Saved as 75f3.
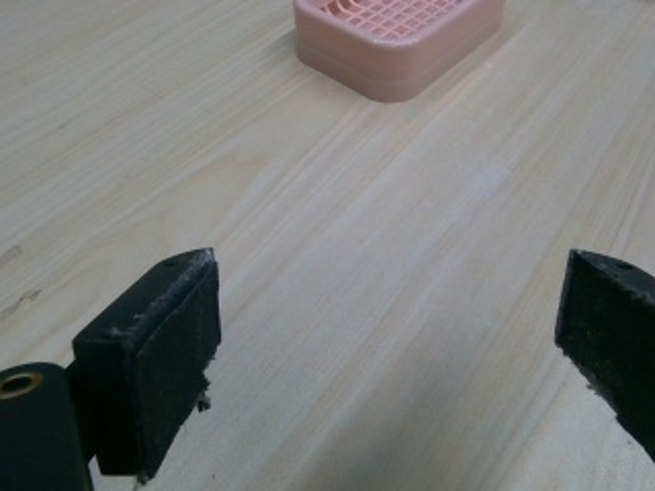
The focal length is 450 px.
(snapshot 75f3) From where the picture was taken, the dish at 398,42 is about 8.8 inches away.
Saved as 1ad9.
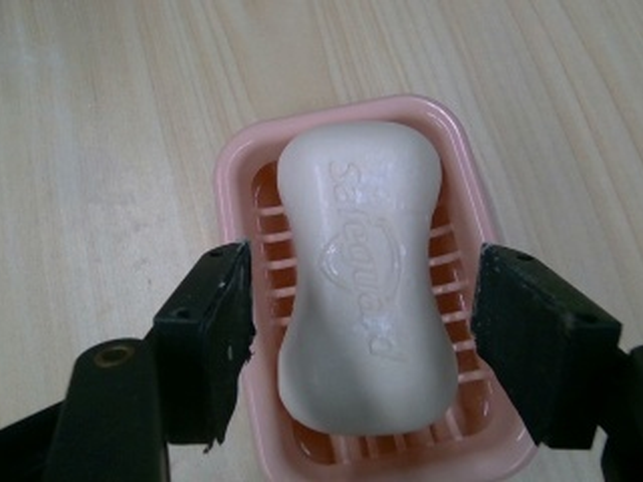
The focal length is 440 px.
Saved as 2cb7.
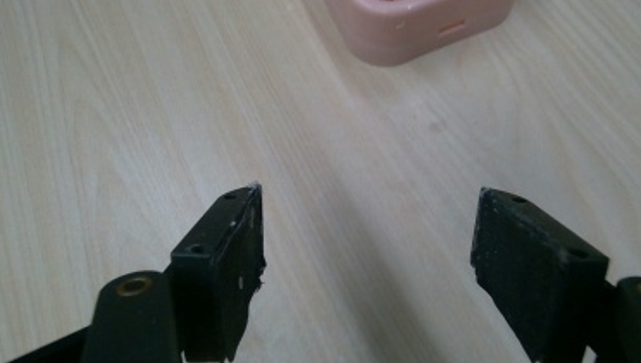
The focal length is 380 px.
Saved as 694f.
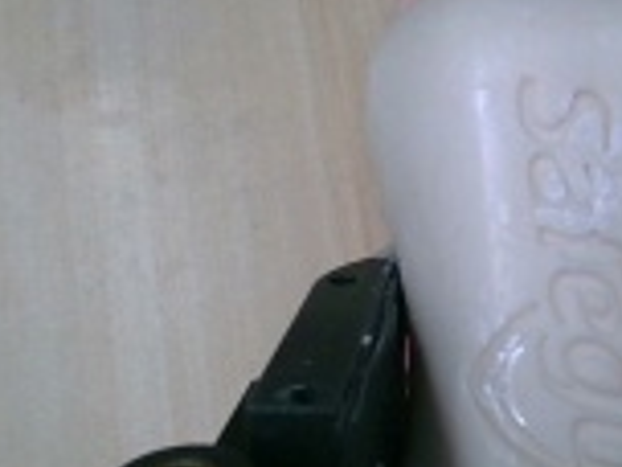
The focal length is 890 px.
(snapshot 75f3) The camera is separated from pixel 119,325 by 2.6 inches.
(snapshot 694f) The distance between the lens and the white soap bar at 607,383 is 2.7 inches.
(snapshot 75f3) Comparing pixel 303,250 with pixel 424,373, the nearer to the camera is pixel 424,373.
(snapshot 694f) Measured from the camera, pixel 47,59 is 8.7 inches away.
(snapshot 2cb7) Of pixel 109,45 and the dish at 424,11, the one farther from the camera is pixel 109,45.
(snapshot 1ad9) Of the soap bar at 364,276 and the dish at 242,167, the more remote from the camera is the dish.
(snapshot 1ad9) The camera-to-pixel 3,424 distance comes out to 6.3 inches.
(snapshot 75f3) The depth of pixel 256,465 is 6.0 inches.
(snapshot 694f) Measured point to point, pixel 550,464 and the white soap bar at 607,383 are 0.3 inches apart.
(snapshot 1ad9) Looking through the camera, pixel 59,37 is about 7.8 inches away.
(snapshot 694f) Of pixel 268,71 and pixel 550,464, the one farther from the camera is pixel 268,71.
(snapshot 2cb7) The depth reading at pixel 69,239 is 6.7 inches.
